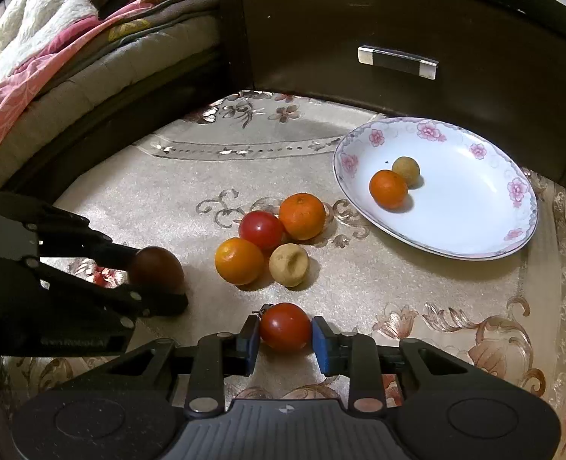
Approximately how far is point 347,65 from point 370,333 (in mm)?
306

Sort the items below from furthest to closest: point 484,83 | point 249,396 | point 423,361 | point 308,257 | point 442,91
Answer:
point 442,91 → point 484,83 → point 308,257 → point 249,396 → point 423,361

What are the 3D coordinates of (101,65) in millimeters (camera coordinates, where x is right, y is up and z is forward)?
(-229, 214, 255)

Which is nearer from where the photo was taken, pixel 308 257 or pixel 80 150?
pixel 308 257

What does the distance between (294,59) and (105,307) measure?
36.5 centimetres

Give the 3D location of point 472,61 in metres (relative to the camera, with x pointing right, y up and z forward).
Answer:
(0.192, 0.181, 0.201)

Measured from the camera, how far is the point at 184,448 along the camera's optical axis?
0.038 metres

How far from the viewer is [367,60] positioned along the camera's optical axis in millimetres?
264

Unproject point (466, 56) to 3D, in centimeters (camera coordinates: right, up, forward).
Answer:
(18.6, 18.5, 20.2)

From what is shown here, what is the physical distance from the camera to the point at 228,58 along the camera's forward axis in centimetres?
39.5

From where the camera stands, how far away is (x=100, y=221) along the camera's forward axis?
0.258 metres

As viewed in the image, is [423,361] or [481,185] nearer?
[423,361]

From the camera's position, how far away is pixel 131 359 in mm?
69

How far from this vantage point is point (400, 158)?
0.222 meters

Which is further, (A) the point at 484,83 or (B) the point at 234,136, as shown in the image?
(B) the point at 234,136

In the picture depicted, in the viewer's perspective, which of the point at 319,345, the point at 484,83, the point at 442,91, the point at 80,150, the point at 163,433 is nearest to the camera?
the point at 163,433

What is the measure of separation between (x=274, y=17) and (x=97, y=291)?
1.236 feet

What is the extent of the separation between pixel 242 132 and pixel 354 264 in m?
0.225

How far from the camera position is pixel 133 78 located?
30.5 centimetres

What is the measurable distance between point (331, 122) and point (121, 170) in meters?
0.265

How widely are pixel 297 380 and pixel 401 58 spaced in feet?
1.016

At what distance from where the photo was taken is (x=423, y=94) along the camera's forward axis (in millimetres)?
265

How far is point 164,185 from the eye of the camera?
28.2 cm
